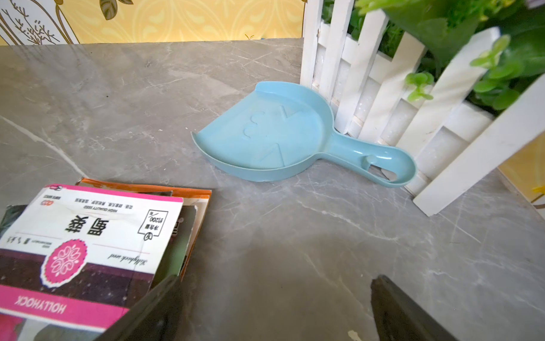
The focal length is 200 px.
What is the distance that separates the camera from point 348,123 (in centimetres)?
21.9

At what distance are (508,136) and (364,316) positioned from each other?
0.433ft

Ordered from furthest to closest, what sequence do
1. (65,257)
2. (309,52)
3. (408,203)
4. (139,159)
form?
(309,52)
(139,159)
(408,203)
(65,257)

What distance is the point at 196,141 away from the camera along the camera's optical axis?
0.216m

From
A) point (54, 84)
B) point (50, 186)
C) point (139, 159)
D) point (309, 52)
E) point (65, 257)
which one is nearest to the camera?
point (65, 257)

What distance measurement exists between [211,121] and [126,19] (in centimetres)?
29.8

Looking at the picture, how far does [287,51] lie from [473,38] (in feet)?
0.987

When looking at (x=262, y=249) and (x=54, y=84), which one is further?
(x=54, y=84)

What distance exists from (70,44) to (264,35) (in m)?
0.350

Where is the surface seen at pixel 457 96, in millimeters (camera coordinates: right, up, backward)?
(116, 44, -127)

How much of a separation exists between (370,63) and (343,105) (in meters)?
0.048

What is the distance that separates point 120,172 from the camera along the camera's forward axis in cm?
19.7

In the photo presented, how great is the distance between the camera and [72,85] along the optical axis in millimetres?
281

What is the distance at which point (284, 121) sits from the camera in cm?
24.4

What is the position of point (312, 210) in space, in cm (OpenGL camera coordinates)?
(3.5, -3.3, -17.9)

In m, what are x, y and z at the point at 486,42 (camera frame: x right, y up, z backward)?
(0.112, 0.063, -0.106)

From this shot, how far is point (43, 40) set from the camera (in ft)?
1.205

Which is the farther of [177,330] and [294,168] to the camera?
[294,168]

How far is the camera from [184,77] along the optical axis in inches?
11.90

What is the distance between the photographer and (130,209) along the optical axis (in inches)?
5.39

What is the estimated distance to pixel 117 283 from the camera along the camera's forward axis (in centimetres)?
11.3

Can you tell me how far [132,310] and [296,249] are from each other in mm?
112

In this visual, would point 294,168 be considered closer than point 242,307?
No
